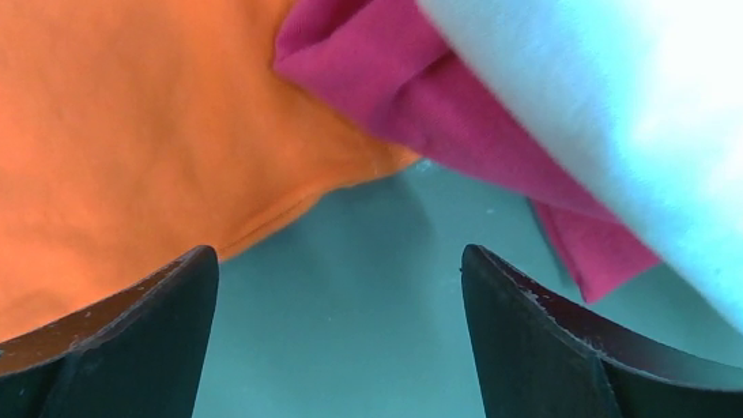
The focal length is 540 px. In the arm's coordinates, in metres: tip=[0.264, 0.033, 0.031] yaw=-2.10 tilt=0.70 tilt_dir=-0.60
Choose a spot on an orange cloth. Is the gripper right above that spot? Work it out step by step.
Orange cloth: pixel (109, 124)
Going straight down, the gripper lands at: (335, 236)
Error right in the image ~ -0.065 m
Error up in the image ~ 0.035 m
Image right, in the arm's axes = (cos(yaw), sin(yaw)) = (cos(-2.10), sin(-2.10)) = (-0.505, -0.863)
Image up, in the arm's axes = (-sin(yaw), cos(yaw)) = (0.863, -0.505)
Move = error right * image right + error up * image up = -0.065 * (-0.505, -0.863) + 0.035 * (0.863, -0.505) = (0.063, 0.038) m
New position = tip + move = (0.264, 0.033) + (0.063, 0.038) = (0.327, 0.071) m
Distance to move = sqrt(0.063**2 + 0.038**2) = 0.074 m
Lined up (within 0.02 m)? 0.074 >= 0.02, so no
